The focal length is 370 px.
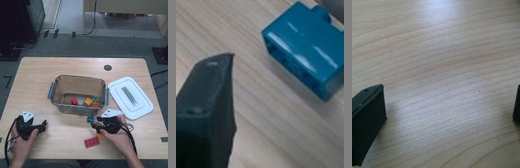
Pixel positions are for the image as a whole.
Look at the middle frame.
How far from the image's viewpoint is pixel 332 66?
0.120 meters

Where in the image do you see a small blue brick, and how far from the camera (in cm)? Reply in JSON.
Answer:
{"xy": [311, 46], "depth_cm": 12.5}

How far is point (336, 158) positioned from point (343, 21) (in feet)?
0.180

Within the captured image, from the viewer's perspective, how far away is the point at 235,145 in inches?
5.17

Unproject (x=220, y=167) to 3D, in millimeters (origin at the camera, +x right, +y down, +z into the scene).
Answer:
(-9, 18, 82)

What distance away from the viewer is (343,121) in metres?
0.126

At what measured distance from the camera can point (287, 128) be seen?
0.130 m

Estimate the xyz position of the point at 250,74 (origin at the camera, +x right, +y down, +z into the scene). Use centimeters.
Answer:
(-0.3, -0.4, 14.2)

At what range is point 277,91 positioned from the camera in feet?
0.449

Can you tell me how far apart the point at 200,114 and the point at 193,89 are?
0.035 ft

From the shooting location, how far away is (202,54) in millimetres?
152

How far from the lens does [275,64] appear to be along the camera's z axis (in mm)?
142

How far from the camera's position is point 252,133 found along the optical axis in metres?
0.132

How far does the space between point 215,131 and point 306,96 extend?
64mm
